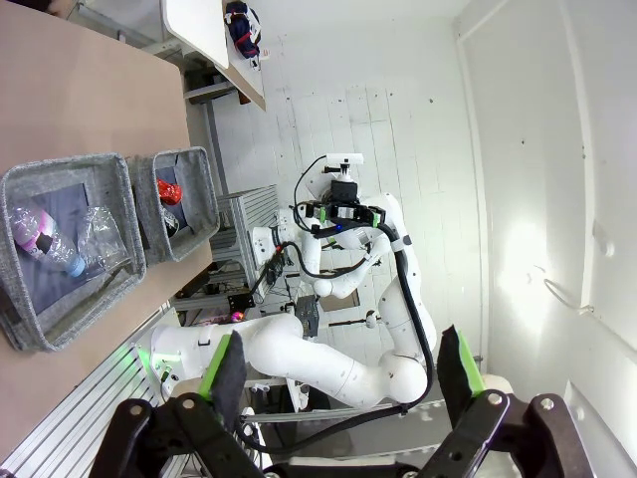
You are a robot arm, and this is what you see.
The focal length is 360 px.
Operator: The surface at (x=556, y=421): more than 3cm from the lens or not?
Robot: yes
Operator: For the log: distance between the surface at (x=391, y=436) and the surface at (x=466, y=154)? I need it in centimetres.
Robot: around 299.7cm
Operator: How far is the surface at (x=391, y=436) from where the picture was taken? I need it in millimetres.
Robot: around 3314mm
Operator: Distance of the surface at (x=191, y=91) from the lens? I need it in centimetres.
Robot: around 281.7cm
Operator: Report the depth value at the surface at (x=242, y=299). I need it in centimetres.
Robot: around 207.8cm
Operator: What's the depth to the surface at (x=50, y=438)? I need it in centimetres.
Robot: around 45.4cm
